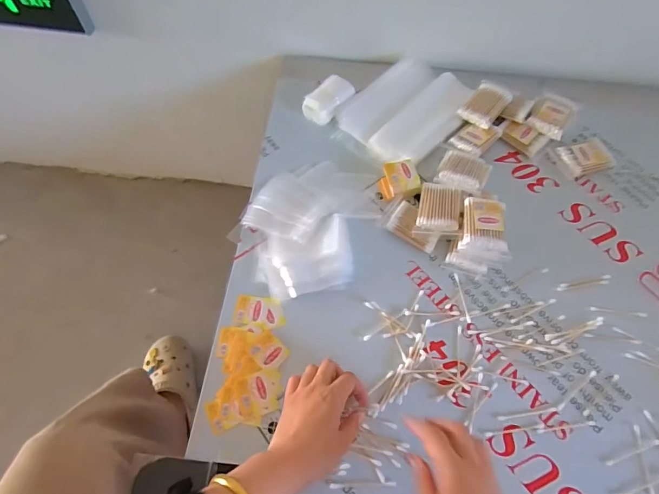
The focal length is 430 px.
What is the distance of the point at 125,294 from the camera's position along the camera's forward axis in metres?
1.02

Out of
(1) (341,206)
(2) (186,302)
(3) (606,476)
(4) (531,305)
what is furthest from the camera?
(2) (186,302)

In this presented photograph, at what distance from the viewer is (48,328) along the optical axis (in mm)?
947

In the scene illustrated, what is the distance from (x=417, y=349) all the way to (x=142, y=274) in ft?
2.54

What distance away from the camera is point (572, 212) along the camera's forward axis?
0.62 meters

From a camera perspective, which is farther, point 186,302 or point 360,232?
point 186,302

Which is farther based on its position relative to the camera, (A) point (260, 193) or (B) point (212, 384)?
(A) point (260, 193)

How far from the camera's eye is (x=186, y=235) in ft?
3.60

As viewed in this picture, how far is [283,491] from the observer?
38.5 cm

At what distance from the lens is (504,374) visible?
523 mm

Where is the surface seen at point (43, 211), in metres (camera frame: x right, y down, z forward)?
(-0.701, -0.087, 1.043)

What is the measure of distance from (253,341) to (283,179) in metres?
0.25

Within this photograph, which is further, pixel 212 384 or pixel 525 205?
pixel 525 205

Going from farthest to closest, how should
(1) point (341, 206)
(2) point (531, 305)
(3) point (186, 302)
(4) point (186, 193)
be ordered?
(4) point (186, 193) → (3) point (186, 302) → (1) point (341, 206) → (2) point (531, 305)

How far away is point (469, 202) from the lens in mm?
579

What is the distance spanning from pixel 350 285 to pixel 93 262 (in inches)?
30.09

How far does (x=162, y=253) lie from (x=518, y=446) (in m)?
0.90

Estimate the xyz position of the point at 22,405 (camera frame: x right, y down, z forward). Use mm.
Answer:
(-642, 332, 891)

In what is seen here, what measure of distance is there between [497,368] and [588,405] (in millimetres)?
110

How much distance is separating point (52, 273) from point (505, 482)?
3.337 ft

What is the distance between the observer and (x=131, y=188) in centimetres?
113.5

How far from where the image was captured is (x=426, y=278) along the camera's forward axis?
1.903 ft

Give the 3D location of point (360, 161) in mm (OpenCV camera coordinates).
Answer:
(47, -132, 659)
